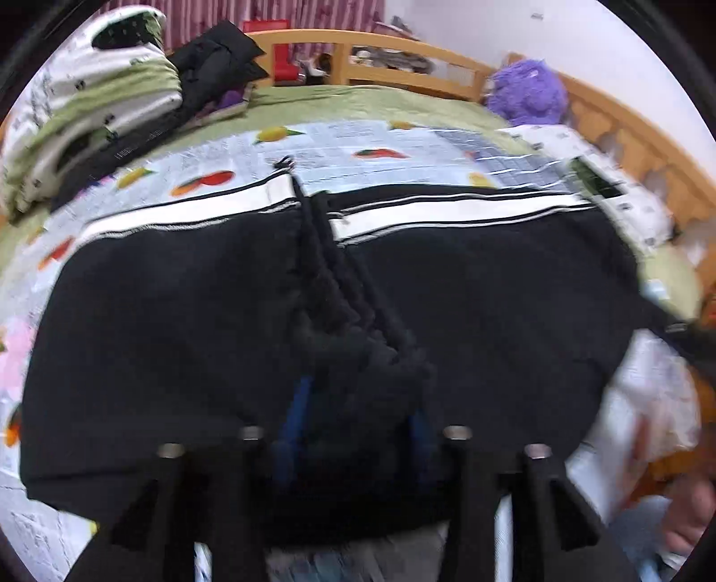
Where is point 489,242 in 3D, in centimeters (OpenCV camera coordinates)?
(12.6, -6.4, 23.1)

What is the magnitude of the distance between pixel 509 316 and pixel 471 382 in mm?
67

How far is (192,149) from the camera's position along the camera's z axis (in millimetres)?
351

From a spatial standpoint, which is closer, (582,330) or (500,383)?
(500,383)

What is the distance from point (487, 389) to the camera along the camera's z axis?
0.150 m

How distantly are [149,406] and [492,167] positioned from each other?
536mm

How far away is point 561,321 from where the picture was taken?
0.605 feet

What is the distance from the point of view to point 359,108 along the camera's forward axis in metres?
0.574

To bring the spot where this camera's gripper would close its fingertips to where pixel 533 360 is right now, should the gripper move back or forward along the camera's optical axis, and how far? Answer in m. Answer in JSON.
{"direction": "forward", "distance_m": 0.031}

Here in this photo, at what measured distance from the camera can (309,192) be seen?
0.277 metres

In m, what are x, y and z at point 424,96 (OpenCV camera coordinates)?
(0.272, -0.833, 0.807)

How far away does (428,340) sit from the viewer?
16.7cm

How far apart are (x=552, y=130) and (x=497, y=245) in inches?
37.24

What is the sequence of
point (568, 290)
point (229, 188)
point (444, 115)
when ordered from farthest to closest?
point (444, 115) > point (229, 188) > point (568, 290)

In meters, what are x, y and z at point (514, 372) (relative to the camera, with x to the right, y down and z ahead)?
(0.105, 0.040, 0.156)

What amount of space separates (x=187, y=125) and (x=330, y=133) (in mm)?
369

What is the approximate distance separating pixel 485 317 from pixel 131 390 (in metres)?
0.236

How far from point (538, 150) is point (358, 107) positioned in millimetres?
590

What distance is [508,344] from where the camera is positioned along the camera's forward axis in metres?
0.169

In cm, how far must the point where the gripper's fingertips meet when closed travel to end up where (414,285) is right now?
9.2

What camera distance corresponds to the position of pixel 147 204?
249 mm

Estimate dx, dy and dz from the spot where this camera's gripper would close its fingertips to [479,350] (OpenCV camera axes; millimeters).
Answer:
(81, -9, 34)

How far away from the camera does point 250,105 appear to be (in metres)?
0.566

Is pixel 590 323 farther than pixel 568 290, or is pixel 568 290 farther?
pixel 568 290

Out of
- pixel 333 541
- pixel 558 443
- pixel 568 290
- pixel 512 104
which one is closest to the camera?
pixel 333 541

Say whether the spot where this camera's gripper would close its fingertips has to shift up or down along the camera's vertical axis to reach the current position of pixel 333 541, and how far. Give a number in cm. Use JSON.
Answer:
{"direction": "down", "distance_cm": 6.5}
